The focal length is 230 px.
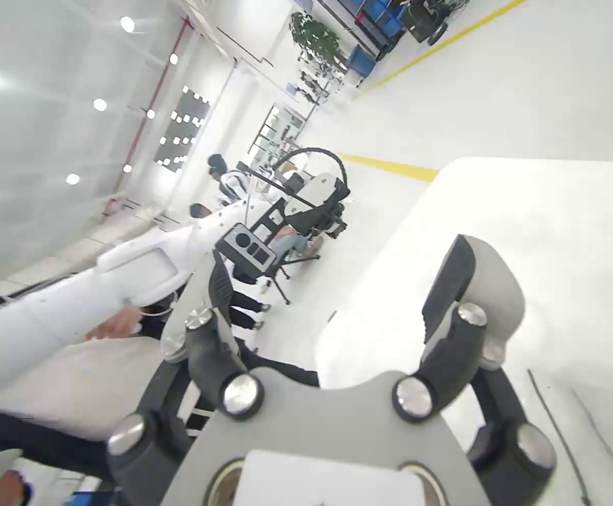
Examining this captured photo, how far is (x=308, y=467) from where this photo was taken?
5.0cm

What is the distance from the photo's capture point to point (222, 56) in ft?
18.73

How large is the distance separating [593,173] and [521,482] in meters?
0.40

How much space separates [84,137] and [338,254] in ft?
20.10

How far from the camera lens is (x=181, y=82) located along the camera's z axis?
5.86m

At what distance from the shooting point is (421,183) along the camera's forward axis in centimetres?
167.6

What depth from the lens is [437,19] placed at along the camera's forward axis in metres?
2.42

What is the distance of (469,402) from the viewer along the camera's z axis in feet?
0.88

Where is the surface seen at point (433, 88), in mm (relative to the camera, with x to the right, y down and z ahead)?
(1325, -1713, 2085)

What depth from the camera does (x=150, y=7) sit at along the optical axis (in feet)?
15.29

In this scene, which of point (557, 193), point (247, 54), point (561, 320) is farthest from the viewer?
point (247, 54)

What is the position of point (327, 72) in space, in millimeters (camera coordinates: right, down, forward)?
(517, -4364, 5079)

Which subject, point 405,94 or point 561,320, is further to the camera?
point 405,94

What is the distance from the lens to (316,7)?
13.048 feet

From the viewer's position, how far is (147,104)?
590.4 centimetres

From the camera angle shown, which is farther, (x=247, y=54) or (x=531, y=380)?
(x=247, y=54)

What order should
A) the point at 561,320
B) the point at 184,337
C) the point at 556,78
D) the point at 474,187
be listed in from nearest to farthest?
the point at 184,337 → the point at 561,320 → the point at 474,187 → the point at 556,78

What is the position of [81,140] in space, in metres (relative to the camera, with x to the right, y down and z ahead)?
(-4.622, -2.378, 5.057)

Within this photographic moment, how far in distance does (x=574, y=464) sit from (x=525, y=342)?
0.10 meters

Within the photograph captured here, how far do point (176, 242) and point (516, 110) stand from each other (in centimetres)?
184.5

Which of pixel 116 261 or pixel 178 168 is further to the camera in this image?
pixel 178 168

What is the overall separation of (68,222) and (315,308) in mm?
6735

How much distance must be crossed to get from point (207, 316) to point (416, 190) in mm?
1930
